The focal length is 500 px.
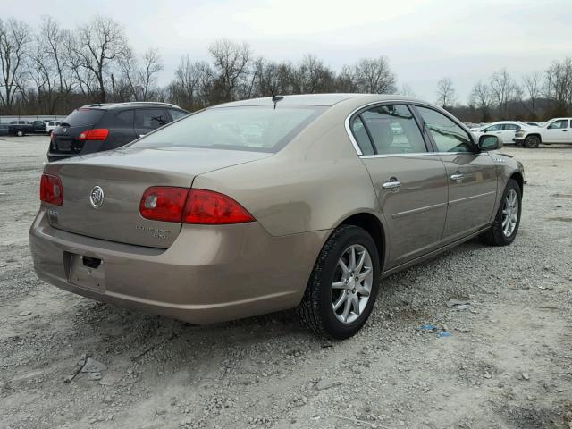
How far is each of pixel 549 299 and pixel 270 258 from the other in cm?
236

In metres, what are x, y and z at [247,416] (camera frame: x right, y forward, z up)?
(-0.18, 2.33, -0.94)

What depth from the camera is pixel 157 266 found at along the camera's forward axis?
94.1 inches

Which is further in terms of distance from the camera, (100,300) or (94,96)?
(94,96)

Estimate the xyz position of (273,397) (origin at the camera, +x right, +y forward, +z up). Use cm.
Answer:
(-6, 249, -91)

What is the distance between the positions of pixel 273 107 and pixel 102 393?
210 cm

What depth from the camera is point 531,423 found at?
2238 millimetres

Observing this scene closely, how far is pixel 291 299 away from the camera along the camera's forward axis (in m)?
2.73

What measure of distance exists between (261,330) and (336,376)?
726 mm

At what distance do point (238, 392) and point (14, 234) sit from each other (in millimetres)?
4381

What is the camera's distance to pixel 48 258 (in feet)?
9.48

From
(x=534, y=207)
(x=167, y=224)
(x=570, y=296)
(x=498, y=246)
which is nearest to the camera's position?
(x=167, y=224)

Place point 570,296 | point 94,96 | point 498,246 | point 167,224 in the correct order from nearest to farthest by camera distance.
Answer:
point 167,224 → point 570,296 → point 498,246 → point 94,96

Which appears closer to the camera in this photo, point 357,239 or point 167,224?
point 167,224

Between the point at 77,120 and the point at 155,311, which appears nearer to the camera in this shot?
the point at 155,311

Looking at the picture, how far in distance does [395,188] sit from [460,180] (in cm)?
107

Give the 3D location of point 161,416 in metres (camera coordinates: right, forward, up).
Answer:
(-0.58, 2.35, -0.94)

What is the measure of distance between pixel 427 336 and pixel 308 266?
0.98 m

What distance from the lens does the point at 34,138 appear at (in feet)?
146

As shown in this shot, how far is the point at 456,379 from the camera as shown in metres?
2.62

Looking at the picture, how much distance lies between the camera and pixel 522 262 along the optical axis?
15.2ft

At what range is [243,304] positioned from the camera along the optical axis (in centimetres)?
253

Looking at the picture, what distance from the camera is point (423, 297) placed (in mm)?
3824
